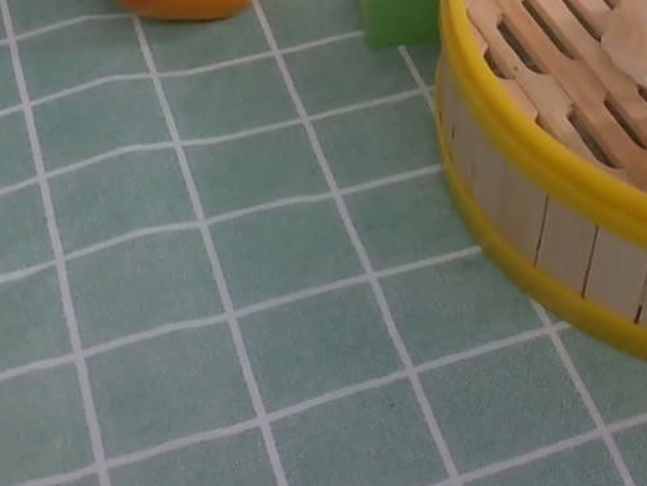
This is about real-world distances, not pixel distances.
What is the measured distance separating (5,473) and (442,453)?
12.7 cm

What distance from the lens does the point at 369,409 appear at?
14.47 inches

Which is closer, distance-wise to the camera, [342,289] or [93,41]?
[342,289]

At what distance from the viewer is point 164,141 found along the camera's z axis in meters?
0.446

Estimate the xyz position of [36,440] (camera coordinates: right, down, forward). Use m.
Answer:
(-0.084, 0.058, 0.365)

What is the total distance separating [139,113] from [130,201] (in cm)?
4.6

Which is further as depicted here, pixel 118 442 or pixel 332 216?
pixel 332 216

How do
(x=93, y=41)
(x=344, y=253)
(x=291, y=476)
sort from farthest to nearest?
(x=93, y=41), (x=344, y=253), (x=291, y=476)

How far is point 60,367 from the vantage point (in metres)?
0.382

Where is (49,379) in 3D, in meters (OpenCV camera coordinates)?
(-0.084, 0.042, 0.379)

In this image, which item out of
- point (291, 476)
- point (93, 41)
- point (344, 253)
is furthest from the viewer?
point (93, 41)

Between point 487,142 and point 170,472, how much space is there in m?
0.136

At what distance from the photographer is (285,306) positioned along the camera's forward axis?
39.4 centimetres

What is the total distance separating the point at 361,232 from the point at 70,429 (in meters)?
0.116

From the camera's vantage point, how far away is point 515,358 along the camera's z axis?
37.8 centimetres

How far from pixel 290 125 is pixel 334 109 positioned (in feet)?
0.060

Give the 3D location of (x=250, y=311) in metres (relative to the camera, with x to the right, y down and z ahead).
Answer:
(-0.023, 0.022, 0.393)

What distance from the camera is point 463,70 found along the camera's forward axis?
0.368 metres

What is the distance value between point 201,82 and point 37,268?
0.103 meters

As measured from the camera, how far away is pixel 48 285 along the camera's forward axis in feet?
1.324

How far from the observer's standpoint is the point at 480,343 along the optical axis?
382 millimetres

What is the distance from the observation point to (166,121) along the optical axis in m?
0.453

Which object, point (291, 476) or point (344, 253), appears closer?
point (291, 476)
